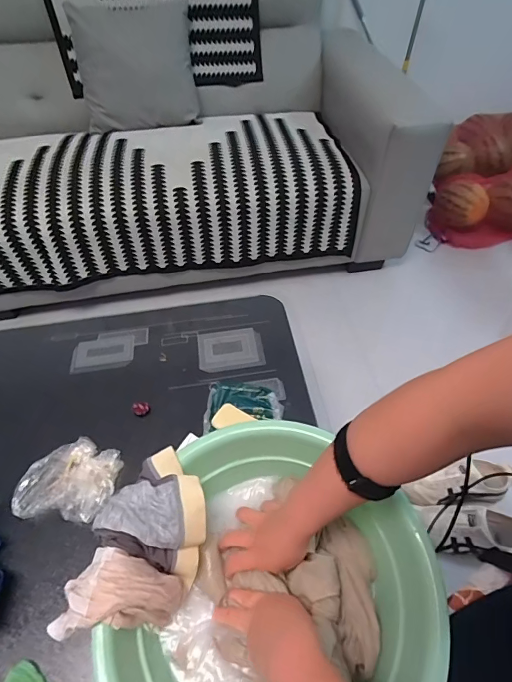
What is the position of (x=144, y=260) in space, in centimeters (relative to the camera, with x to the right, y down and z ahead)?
(-35.3, -25.9, 125.5)

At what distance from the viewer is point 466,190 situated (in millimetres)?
1573

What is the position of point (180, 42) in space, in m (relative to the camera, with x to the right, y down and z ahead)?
(-0.240, -0.952, 1.227)

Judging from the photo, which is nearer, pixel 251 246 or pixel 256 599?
pixel 256 599

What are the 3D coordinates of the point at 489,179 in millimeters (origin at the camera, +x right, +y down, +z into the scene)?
(977, -677, 1583)

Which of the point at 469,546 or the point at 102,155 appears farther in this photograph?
the point at 102,155

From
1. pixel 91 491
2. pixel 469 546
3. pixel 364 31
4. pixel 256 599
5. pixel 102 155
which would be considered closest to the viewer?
pixel 256 599

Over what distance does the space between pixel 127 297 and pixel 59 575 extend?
0.964m

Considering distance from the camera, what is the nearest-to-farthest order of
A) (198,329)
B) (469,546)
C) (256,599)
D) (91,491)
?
(256,599) < (91,491) < (198,329) < (469,546)

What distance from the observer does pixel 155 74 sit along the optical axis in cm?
126.3

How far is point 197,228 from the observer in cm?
120.1

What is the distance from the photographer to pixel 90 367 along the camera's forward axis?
73.6 cm

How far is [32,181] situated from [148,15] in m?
0.644

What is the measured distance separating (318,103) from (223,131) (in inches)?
18.33

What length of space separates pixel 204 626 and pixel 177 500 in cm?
15.1

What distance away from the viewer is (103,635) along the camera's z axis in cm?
39.3

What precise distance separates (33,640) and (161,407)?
1.076 ft

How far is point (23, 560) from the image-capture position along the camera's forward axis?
1.801 ft

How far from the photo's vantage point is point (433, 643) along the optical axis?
395 millimetres

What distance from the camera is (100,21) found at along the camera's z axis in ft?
3.854

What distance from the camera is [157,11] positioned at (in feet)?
3.989

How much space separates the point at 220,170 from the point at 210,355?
0.681 meters

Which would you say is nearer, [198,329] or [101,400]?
[101,400]
